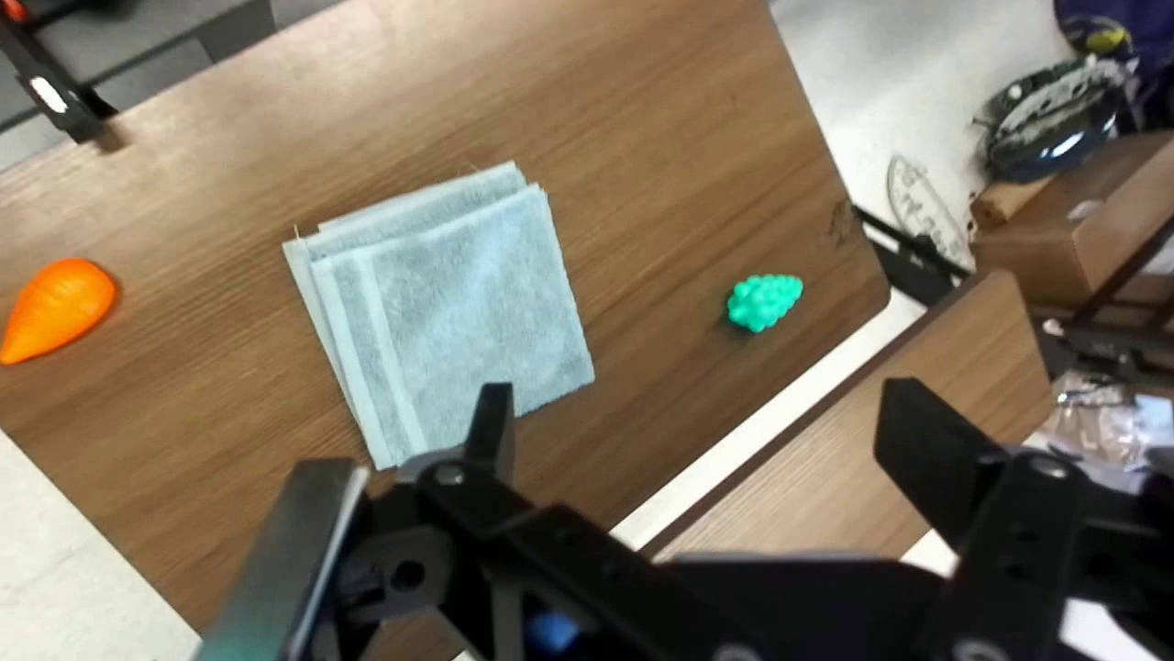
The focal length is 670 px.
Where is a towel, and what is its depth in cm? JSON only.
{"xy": [463, 312], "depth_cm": 49.8}
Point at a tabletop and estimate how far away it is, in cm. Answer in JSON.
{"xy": [642, 128], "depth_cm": 53.4}
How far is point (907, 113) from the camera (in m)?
1.378
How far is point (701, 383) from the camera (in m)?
0.575
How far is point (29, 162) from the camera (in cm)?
40.2
